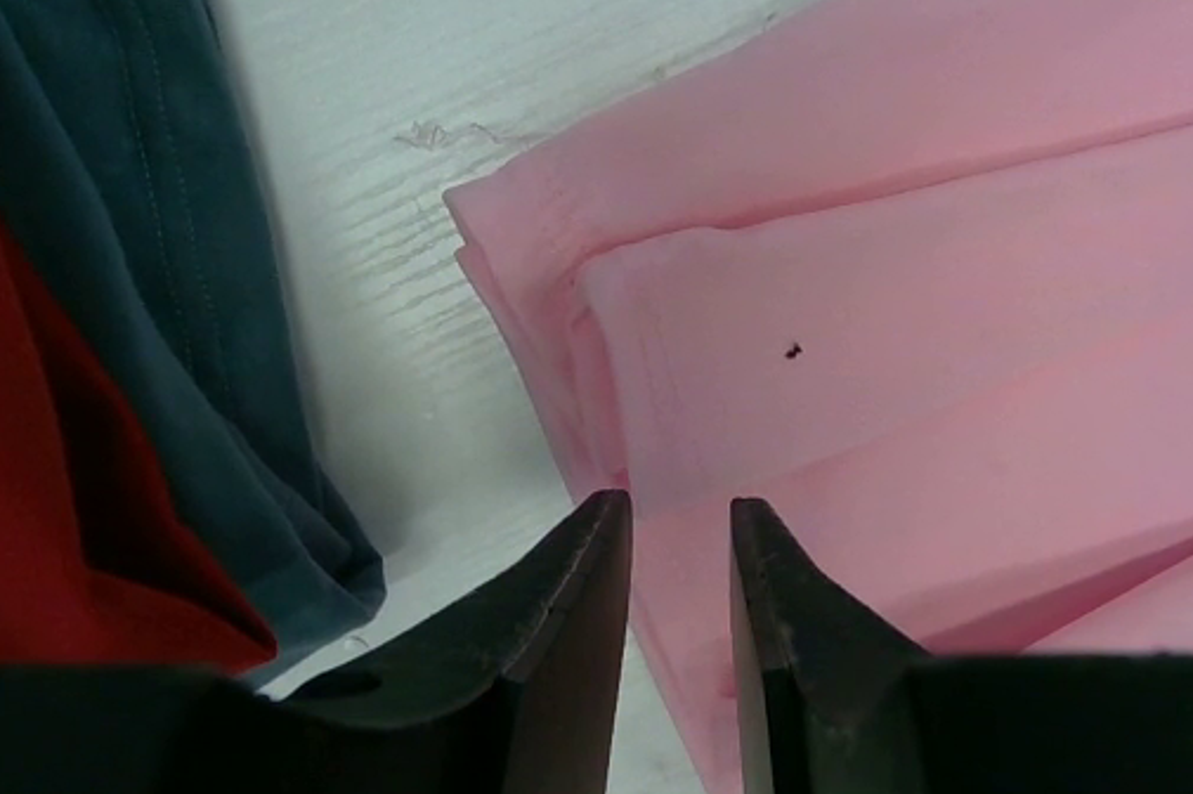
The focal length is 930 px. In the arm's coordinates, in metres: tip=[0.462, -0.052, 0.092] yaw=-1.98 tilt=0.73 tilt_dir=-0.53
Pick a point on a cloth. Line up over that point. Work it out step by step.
Cloth: at (105, 140)
Where the gripper would land: (663, 447)
Offset right in the picture ≈ -0.113 m
Offset up in the picture ≈ 0.064 m
Picture right, in the arm's axes = (cos(yaw), sin(yaw)) = (cos(-1.98), sin(-1.98)) = (-0.398, -0.917)
Picture up, in the arm's axes = (-sin(yaw), cos(yaw)) = (0.917, -0.398)
Move = offset right × picture right + offset up × picture up = -0.113 × (-0.398, -0.917) + 0.064 × (0.917, -0.398) = (0.104, 0.078) m
Goal = tip + move = (0.462, -0.052) + (0.104, 0.078) = (0.566, 0.026) m
Length of the move = √(0.104² + 0.078²) = 0.130 m
Already lined up (within 0.02 m)? 0.130 ≥ 0.02, so no
